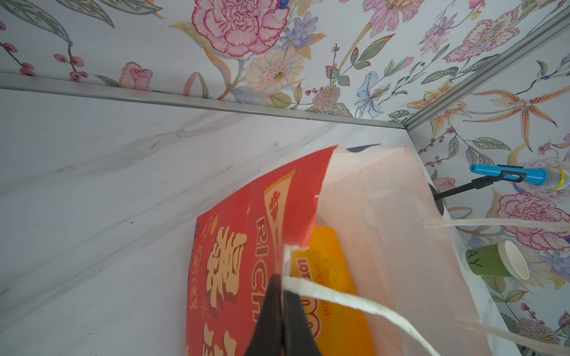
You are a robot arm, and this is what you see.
[INFO] lens-to-point at (x=469, y=48) distance: 55.2 centimetres
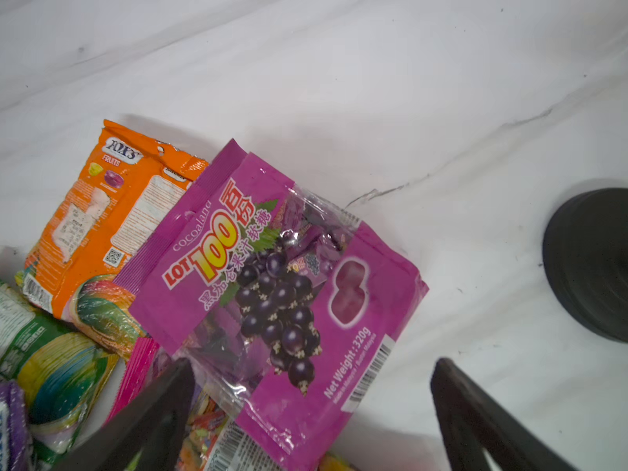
[INFO] lens-to-point at (x=285, y=62) distance: 25.9 centimetres
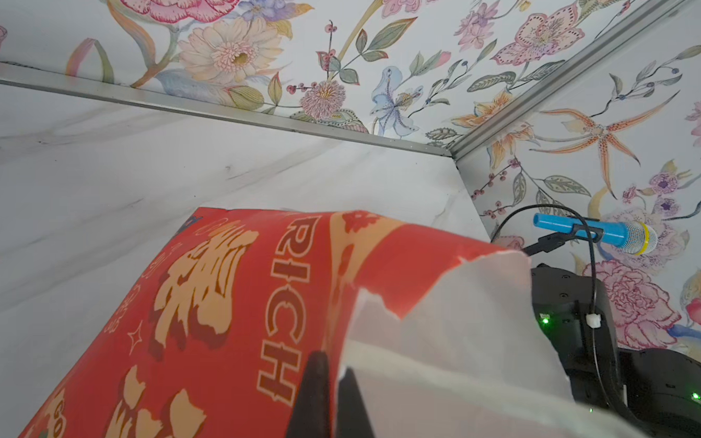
[INFO] lens-to-point at (x=524, y=80) distance: 77.2 centimetres
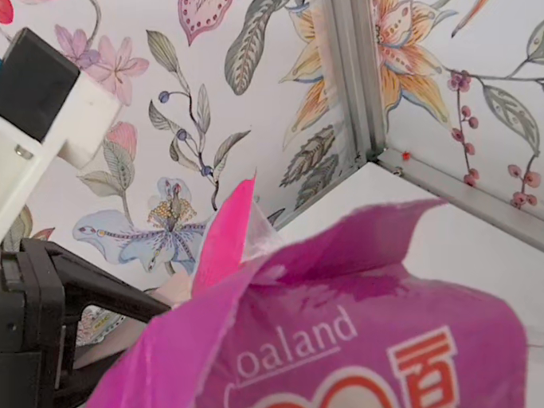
[INFO] lens-to-point at (x=260, y=172) distance: 67.1 centimetres
